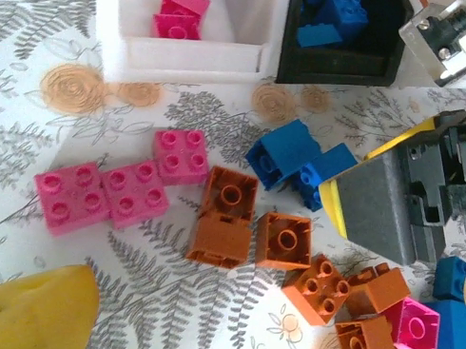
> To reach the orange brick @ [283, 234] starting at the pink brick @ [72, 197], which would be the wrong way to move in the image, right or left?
left
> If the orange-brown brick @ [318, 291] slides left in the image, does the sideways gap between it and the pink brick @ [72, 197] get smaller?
yes
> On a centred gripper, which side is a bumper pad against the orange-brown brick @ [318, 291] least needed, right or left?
left
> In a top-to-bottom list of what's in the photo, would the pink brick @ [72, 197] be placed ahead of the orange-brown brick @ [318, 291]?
yes
